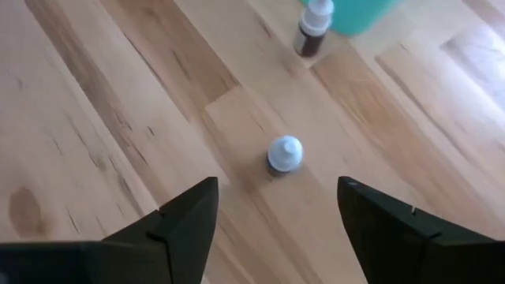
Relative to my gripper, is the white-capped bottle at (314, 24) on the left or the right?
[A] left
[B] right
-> B
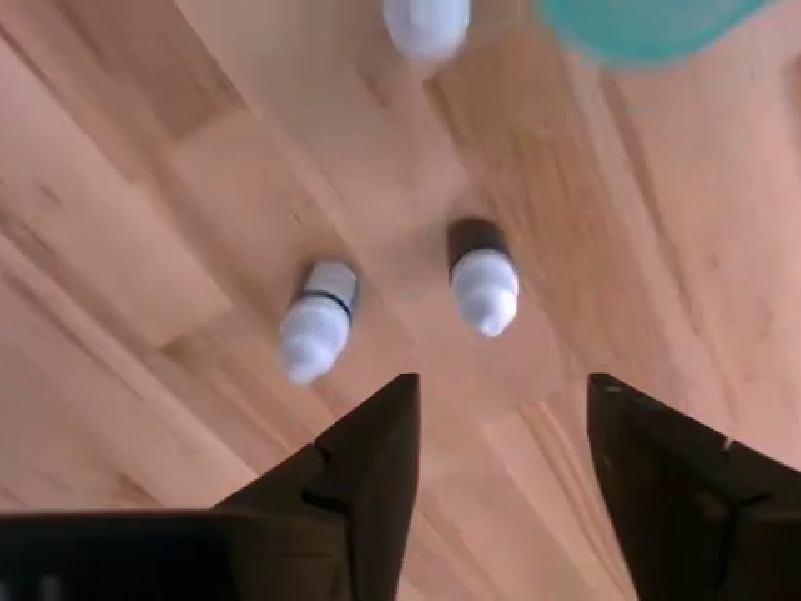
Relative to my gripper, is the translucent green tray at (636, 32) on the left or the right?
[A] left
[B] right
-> B
